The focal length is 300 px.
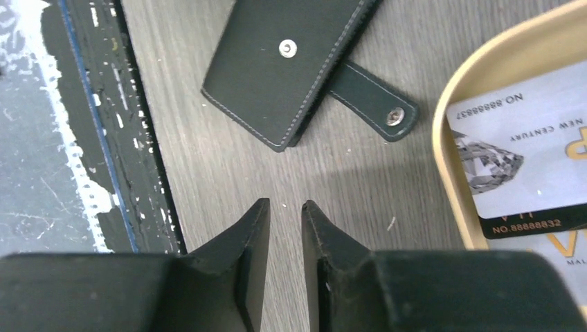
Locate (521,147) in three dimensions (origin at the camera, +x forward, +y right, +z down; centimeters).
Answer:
(12.5, 9.8, -0.9)

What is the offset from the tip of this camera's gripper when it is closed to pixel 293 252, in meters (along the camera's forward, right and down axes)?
(0.060, 0.006, 0.040)

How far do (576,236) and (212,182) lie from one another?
0.691 feet

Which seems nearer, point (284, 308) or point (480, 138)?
point (480, 138)

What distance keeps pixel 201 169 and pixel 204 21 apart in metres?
0.106

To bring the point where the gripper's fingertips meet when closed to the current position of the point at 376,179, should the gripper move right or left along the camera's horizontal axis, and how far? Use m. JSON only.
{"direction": "right", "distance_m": 0.053}

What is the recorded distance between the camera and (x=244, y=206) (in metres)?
0.221

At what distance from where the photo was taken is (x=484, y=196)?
135mm

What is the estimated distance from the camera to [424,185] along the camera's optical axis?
0.528 ft

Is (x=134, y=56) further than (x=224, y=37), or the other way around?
(x=134, y=56)

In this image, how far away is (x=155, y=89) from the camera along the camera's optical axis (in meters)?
0.235

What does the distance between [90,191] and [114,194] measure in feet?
0.133

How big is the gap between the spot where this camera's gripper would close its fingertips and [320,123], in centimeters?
5.9

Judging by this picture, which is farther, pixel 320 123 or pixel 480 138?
pixel 320 123

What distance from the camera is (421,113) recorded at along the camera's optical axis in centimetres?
15.4

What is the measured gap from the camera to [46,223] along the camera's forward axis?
1.184 ft

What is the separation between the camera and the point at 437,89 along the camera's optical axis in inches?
5.84

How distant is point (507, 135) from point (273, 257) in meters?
0.161

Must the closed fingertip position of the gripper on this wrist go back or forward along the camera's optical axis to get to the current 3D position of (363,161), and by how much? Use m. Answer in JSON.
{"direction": "forward", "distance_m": 0.024}

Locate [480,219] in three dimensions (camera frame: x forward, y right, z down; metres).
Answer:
(0.139, 0.089, 0.023)

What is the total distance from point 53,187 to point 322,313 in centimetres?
38.9

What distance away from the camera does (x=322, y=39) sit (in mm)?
147

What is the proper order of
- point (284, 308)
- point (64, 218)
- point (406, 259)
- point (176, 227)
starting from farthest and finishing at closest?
point (64, 218) > point (176, 227) > point (284, 308) > point (406, 259)

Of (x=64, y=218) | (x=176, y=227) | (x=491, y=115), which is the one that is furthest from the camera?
(x=64, y=218)

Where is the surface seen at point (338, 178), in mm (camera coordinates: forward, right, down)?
(182, 29, 5)

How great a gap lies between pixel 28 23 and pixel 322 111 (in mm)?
310

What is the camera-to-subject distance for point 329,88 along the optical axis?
0.171 metres
